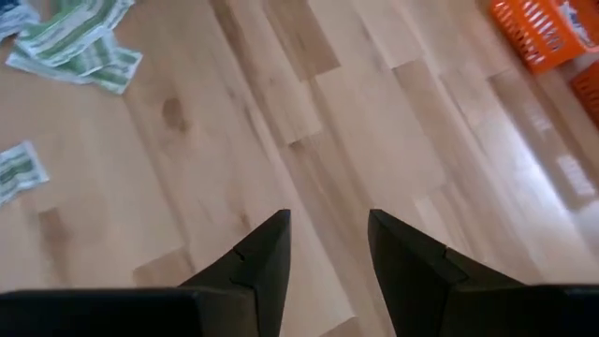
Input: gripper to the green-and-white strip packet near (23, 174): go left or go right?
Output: left
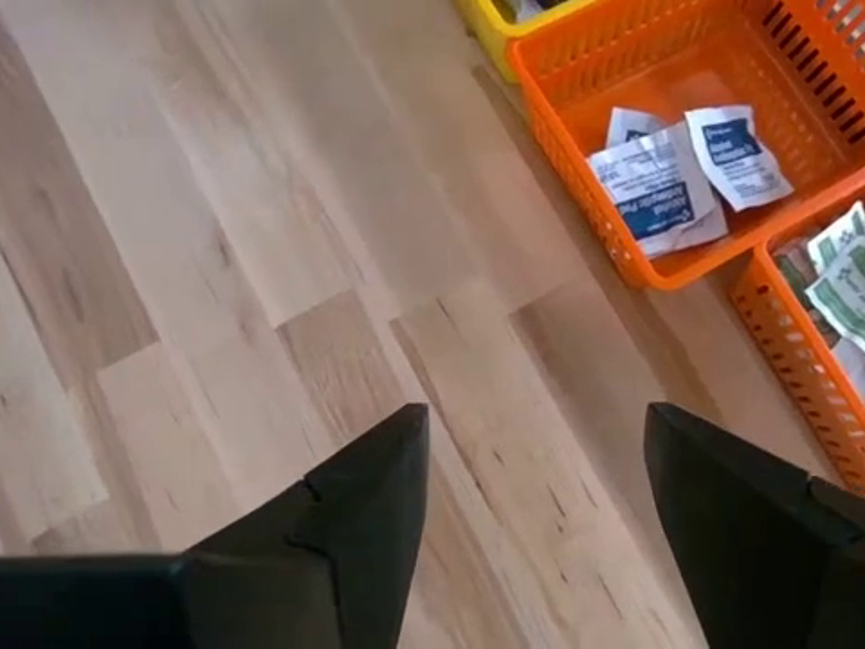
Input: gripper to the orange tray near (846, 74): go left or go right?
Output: right
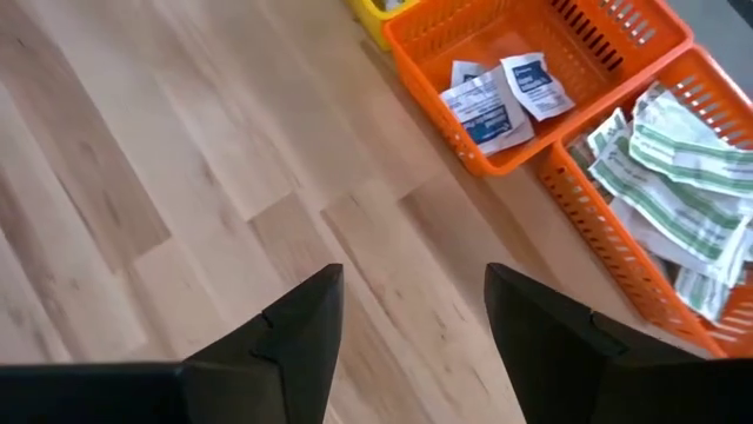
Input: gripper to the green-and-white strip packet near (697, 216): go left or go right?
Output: right
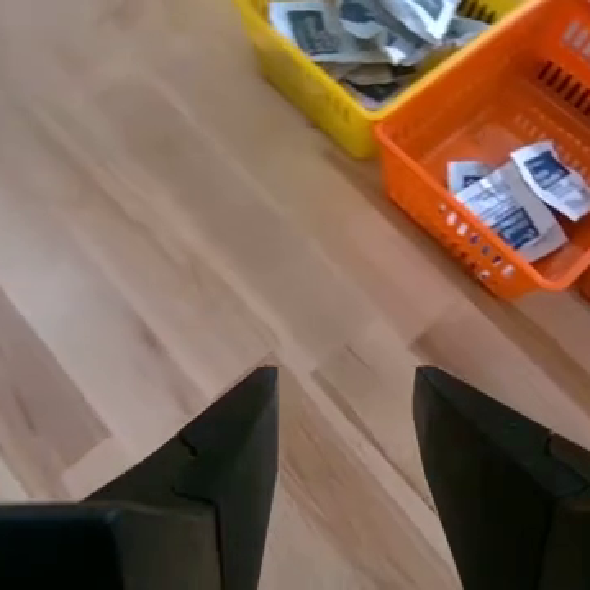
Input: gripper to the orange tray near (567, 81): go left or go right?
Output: right
